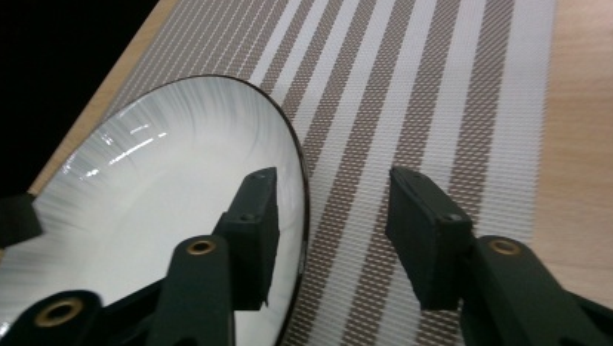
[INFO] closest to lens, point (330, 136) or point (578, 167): point (578, 167)
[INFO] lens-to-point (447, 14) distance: 6 inches
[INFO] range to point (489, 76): 5 inches
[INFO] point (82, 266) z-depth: 7 inches
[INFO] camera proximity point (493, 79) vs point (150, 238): point (493, 79)
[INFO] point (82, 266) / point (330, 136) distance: 6 inches
